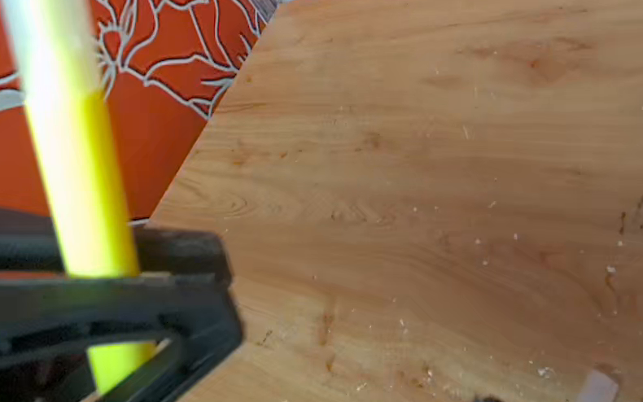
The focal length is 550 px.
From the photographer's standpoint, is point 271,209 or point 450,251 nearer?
point 450,251

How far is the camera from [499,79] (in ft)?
1.701

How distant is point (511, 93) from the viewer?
0.502 m

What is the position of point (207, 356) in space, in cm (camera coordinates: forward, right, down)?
(12.7, -2.7, 3.2)

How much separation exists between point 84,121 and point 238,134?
23.55 inches

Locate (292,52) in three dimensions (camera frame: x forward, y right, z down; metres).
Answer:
(0.734, -0.042, -0.193)

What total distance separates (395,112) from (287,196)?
13.8 centimetres

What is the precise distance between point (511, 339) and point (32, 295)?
343 millimetres

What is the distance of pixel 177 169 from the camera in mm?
784

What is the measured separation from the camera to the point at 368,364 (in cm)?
43.5

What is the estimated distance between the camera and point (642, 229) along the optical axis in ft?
1.272

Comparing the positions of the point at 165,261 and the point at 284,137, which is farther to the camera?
the point at 284,137

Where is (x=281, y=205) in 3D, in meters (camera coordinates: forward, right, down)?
(0.580, -0.045, 0.001)

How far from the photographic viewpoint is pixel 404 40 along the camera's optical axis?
24.46 inches

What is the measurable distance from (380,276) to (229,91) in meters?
0.404

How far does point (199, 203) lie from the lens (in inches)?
25.92

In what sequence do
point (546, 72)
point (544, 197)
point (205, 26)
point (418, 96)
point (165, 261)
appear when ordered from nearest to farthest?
1. point (165, 261)
2. point (544, 197)
3. point (546, 72)
4. point (418, 96)
5. point (205, 26)

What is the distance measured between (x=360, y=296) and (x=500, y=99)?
207mm

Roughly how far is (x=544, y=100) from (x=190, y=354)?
0.430 meters

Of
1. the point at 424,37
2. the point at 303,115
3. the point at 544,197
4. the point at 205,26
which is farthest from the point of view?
the point at 205,26

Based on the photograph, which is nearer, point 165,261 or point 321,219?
point 165,261

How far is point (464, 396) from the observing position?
0.390 meters

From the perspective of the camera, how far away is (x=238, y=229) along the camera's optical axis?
594 mm
